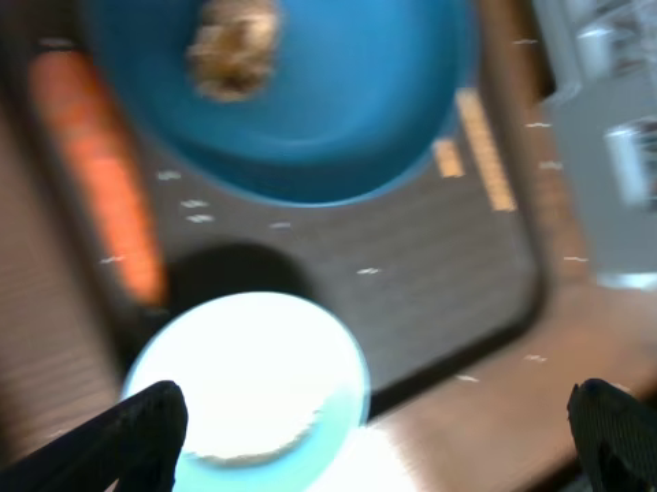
Question: For a student exercise: find the displacement, in the gripper frame, from the fingertips to the carrot near (69, 93). (Unit: centimetres)
Answer: left by 15, up by 4, forward by 16

